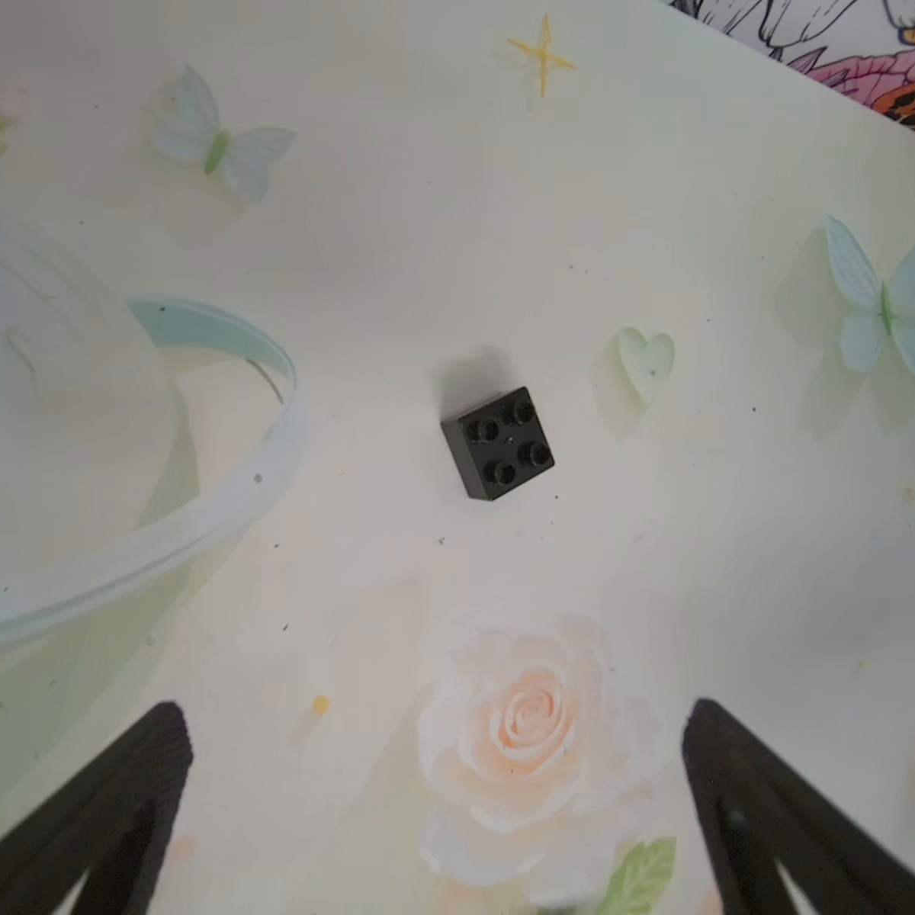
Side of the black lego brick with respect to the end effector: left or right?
Right
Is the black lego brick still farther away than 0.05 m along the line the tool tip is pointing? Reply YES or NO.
YES
